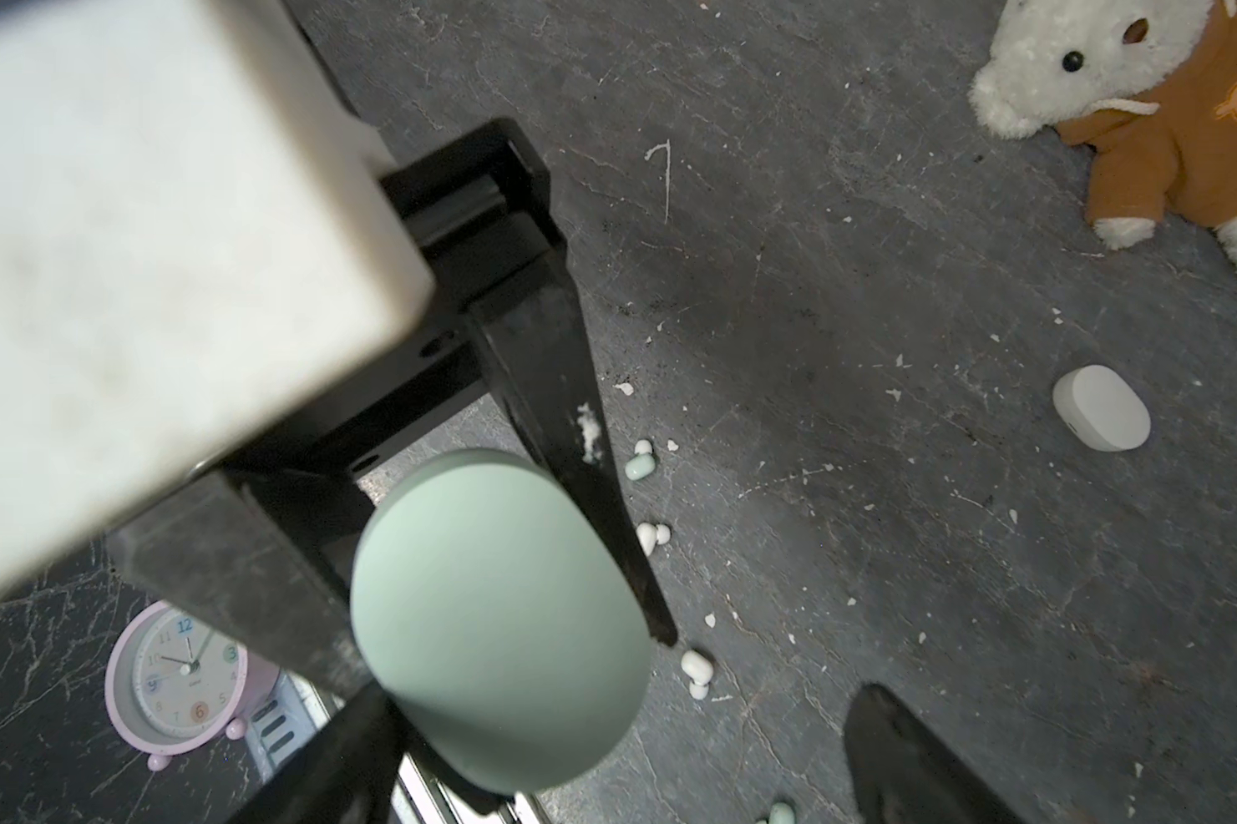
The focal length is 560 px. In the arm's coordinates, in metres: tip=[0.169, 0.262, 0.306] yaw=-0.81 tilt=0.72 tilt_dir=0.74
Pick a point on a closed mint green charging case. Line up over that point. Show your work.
Closed mint green charging case: pixel (499, 623)
Where the gripper would land: (622, 700)
Offset right in the image ≈ -0.021 m
Offset up in the image ≈ 0.014 m
Image right, in the arm's axes = (cos(yaw), sin(yaw)) = (cos(-0.81), sin(-0.81)) = (0.689, -0.724)
Image up, in the arm's axes = (-sin(yaw), cos(yaw)) = (0.724, 0.689)
Move = offset right · image right + offset up · image up = -0.021 · (0.689, -0.724) + 0.014 · (0.724, 0.689) = (-0.004, 0.025) m
New position = tip + move = (0.169, 0.262) + (-0.004, 0.025) = (0.165, 0.287) m
Distance to move = √((-0.004)² + 0.025²) = 0.025 m
Already lined up (within 0.02 m)? 0.025 ≥ 0.02, so no
